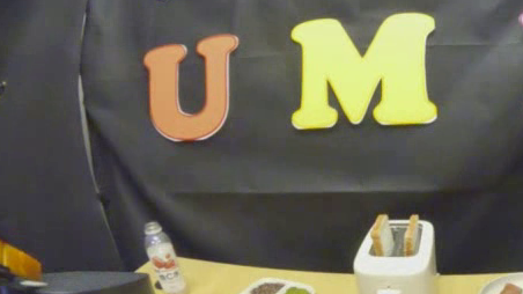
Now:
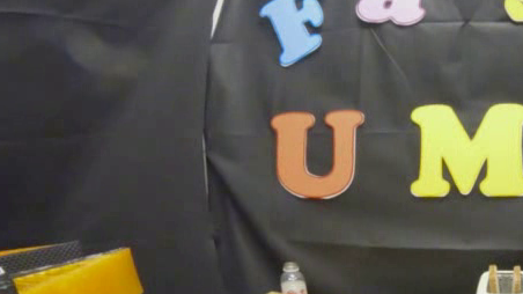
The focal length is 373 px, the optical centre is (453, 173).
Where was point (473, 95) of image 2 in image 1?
[367, 6]
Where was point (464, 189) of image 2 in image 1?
[355, 117]
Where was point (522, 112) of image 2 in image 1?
[426, 23]
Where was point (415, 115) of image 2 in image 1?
[296, 32]
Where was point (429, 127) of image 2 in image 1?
[312, 46]
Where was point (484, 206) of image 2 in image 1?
[380, 138]
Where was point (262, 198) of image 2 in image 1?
[138, 147]
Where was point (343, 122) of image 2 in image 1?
[215, 49]
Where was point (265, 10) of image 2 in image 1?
out of view
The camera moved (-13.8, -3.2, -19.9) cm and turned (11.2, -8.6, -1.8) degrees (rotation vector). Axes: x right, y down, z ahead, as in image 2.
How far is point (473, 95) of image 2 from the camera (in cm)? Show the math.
Match in image 1: (367, 6)
Lens distortion: too large to triangulate
Depth ≈ 114.2 cm
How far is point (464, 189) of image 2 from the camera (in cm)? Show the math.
Match in image 1: (355, 117)
Lens distortion: too large to triangulate
Depth ≈ 112.7 cm
